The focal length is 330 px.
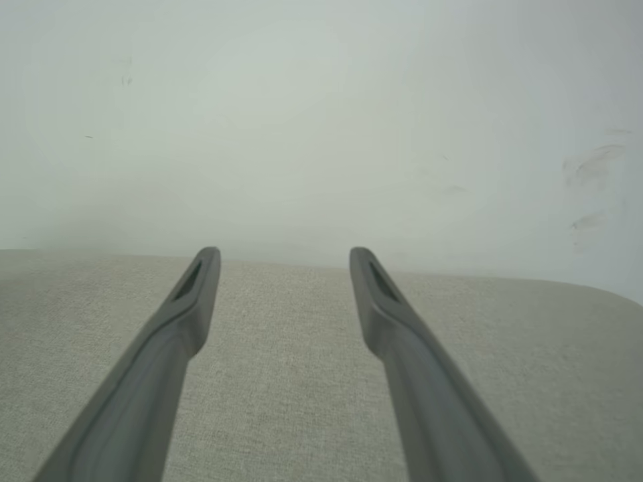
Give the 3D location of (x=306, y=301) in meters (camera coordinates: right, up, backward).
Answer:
(-0.018, -0.070, -0.379)

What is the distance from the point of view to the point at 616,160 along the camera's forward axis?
51.6 centimetres

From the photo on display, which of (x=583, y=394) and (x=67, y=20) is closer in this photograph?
(x=583, y=394)

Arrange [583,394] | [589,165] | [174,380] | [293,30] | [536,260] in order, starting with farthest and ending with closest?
[536,260] > [589,165] > [293,30] > [583,394] > [174,380]

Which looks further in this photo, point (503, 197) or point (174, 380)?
point (503, 197)

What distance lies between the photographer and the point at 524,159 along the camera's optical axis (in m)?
0.524

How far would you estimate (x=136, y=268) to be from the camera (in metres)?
0.445

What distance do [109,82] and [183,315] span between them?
607mm

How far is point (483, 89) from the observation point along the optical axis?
0.483 meters

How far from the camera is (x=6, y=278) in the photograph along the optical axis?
1.323 feet

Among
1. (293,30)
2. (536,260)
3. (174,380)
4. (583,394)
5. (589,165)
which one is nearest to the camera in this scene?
(174,380)

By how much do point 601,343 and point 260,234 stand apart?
0.492 meters

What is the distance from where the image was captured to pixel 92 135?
1.795 ft

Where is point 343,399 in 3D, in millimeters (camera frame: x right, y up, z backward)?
(17, -128, -266)

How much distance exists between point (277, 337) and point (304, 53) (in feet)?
1.314

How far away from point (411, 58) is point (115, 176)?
551mm

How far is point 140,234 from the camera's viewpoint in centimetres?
63.8

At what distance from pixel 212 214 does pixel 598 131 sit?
62.3 centimetres

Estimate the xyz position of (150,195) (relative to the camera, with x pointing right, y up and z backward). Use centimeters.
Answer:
(-33.1, 8.9, -59.4)

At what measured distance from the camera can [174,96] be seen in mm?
509

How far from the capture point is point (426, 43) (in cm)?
46.1

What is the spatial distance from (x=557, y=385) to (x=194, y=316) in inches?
13.13

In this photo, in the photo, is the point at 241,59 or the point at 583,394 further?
the point at 241,59
